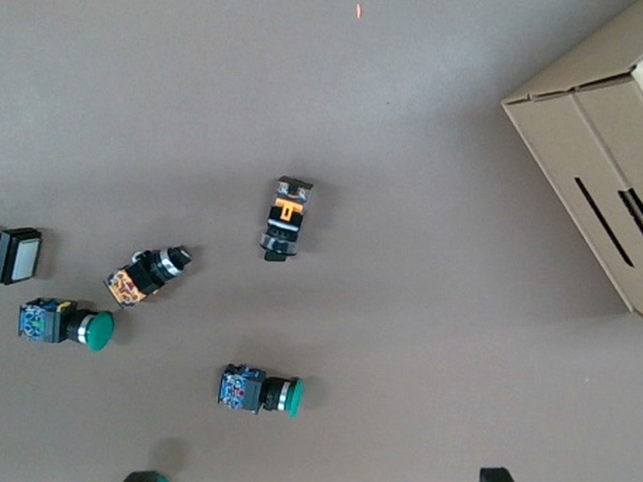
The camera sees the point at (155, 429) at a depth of 57.1 centimeters.
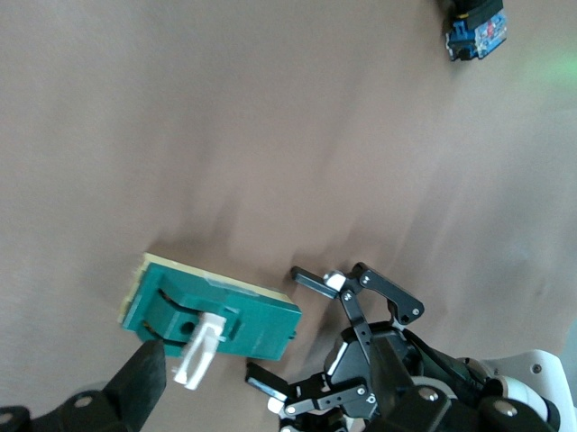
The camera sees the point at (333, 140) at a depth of 27.0 centimeters.
